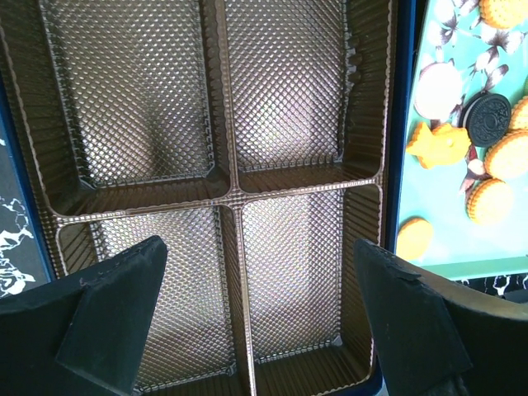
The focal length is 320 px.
Input: Alignment check: must the black cookie move left or right in the picture to be in line with the fixed gripper?
Output: Left
Input: Would the mint-green tray located at (488, 57) have to move left to line up with the gripper? Yes or no?
Output: Yes
